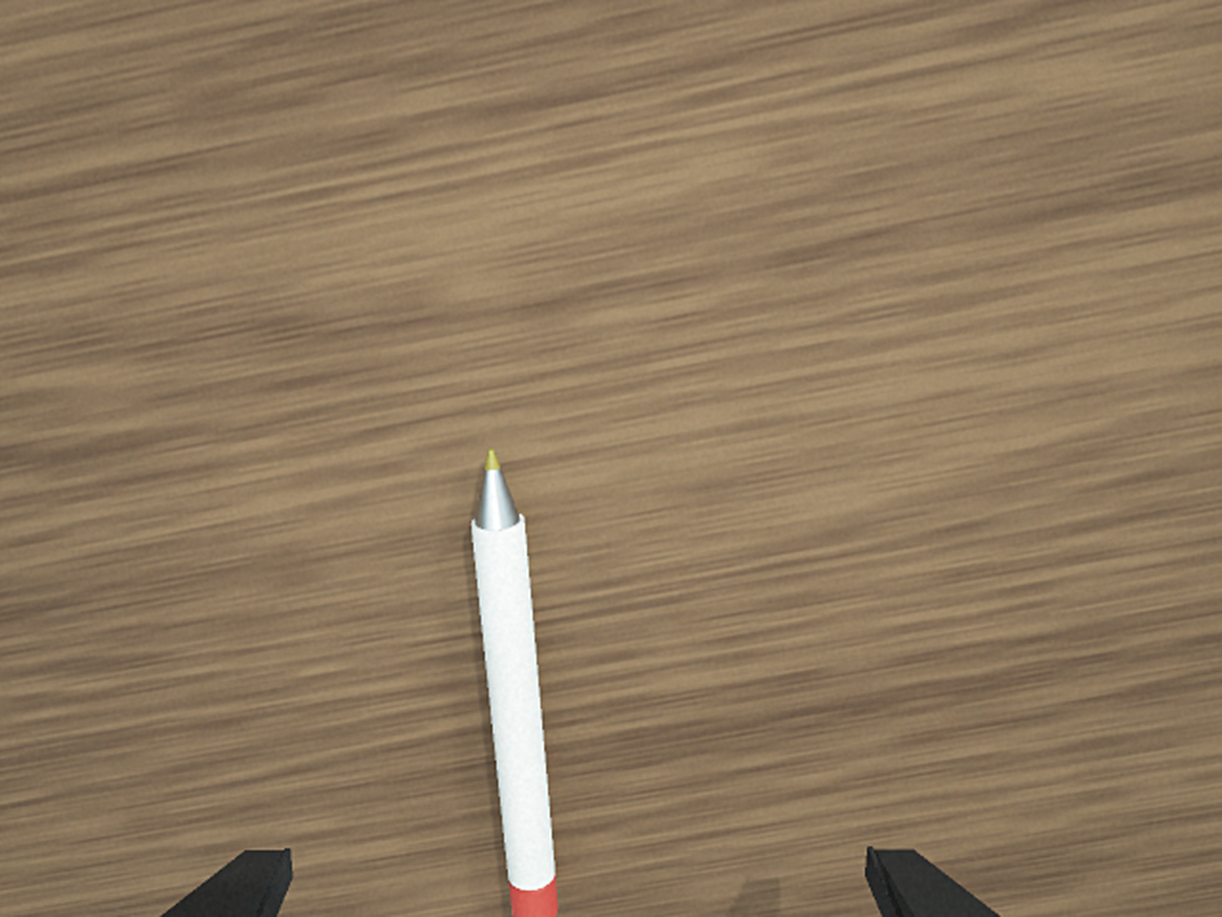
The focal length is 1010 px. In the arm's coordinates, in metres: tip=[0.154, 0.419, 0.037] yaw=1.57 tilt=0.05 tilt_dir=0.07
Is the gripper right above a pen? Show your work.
Pen: pixel (514, 694)
Going straight down, the gripper lands at: (578, 737)
Offset right in the image ≈ -0.011 m
Offset up in the image ≈ 0.016 m
Image right, in the arm's axes = (cos(yaw), sin(yaw)) = (cos(1.57), sin(1.57)) = (0.001, 1.000)
Image up, in the arm's axes = (-sin(yaw), cos(yaw)) = (-1.000, 0.001)
Move = offset right · image right + offset up · image up = -0.011 · (0.001, 1.000) + 0.016 · (-1.000, 0.001) = (-0.016, -0.011) m
Goal = tip + move = (0.154, 0.419) + (-0.016, -0.011) = (0.138, 0.408) m
Distance to move = √((-0.016)² + (-0.011)²) = 0.019 m
Lined up (within 0.02 m)? 0.019 < 0.02, so yes
